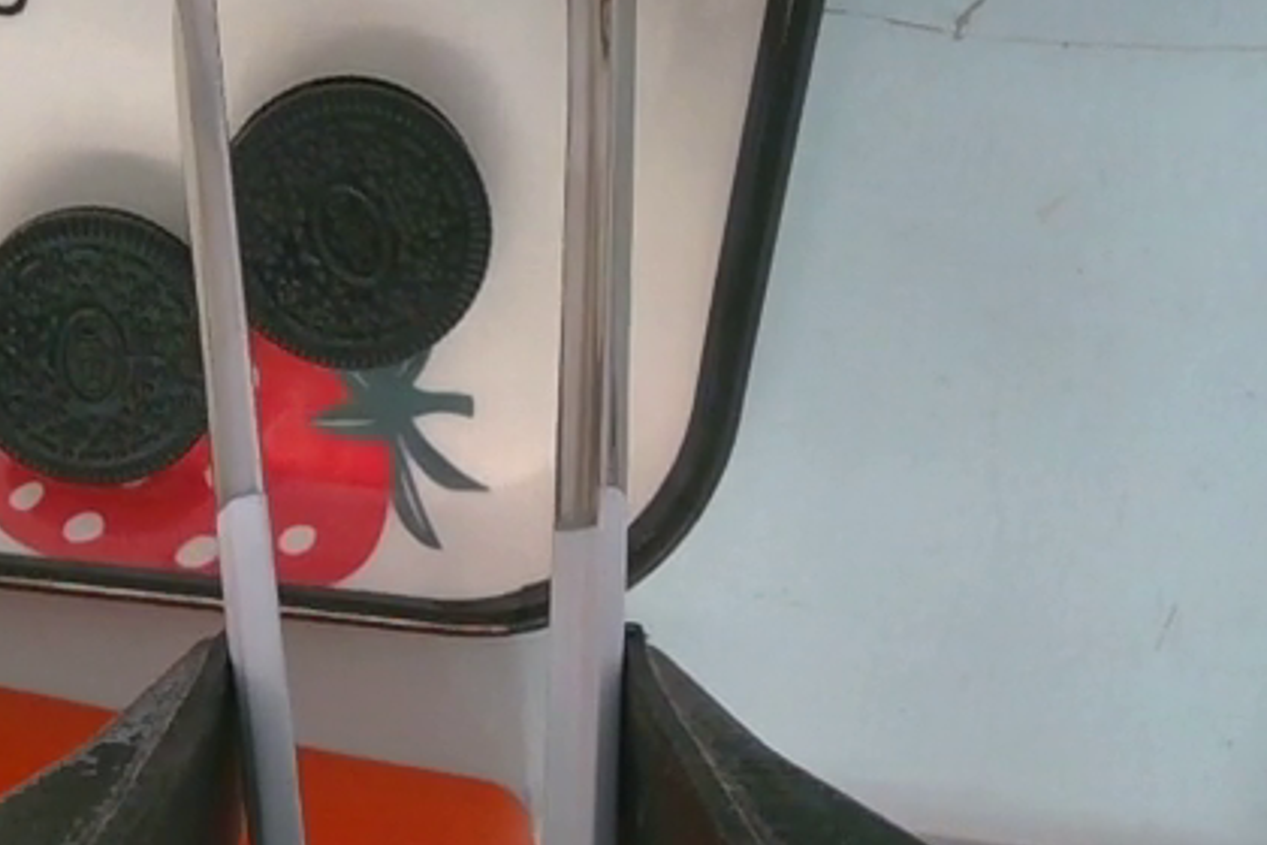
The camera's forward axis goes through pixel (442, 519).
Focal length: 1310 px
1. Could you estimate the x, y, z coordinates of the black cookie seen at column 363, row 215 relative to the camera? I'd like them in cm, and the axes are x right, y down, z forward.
(-1.3, -4.9, 21.1)
